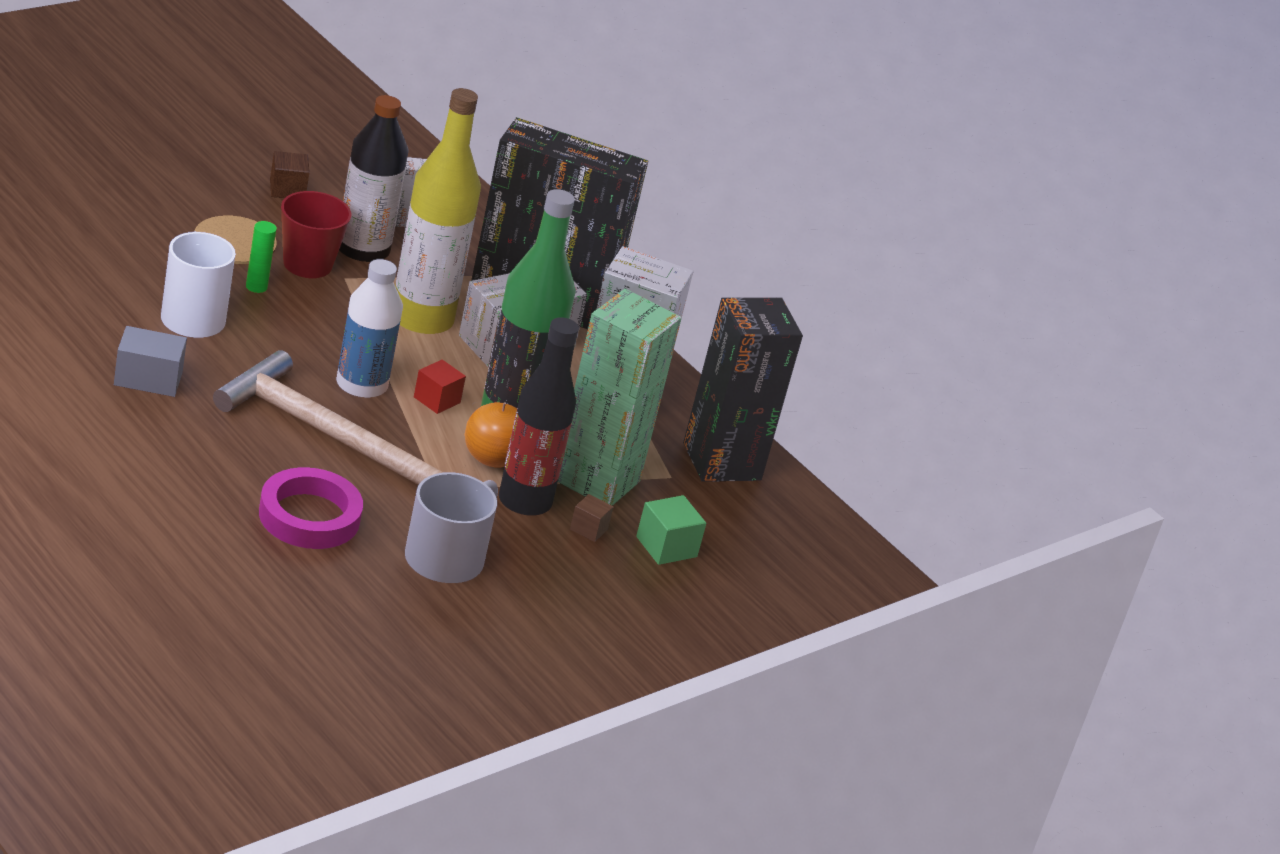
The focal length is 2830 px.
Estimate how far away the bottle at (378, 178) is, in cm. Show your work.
True size: about 6.5 cm
Endpoints: (348, 173), (402, 182)
Apparent size = sqrt((402 - 348)^2 + (182 - 173)^2) = 55 px
Distance = focal length * true size / apparent size = 2830 * 6.5 / 55 = 334.5 cm
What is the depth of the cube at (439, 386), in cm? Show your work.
True size: about 6.0 cm
Endpoints: (418, 371), (460, 401)
Apparent size = sqrt((460 - 418)^2 + (401 - 371)^2) = 52 px
Distance = focal length * true size / apparent size = 2830 * 6.0 / 52 = 326.5 cm
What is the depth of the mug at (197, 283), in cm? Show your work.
True size: about 11.9 cm
Endpoints: (191, 336), (204, 233)
Apparent size = sqrt((204 - 191)^2 + (336 - 233)^2) = 104 px
Distance = focal length * true size / apparent size = 2830 * 11.9 / 104 = 323.8 cm
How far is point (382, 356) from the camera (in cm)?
315.5
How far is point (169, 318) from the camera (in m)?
3.21
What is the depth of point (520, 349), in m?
3.10
